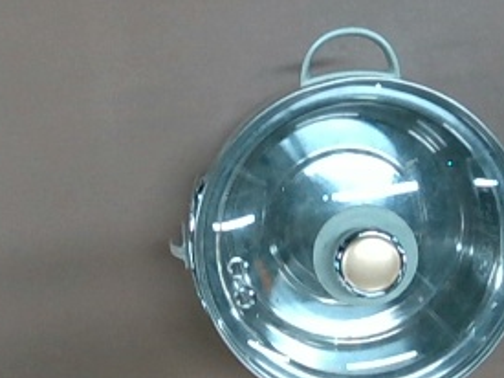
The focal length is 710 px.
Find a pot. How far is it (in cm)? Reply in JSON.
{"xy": [356, 248], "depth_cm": 45.5}
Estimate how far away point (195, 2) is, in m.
0.62
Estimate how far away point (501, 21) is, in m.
0.61
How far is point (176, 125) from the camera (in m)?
0.63
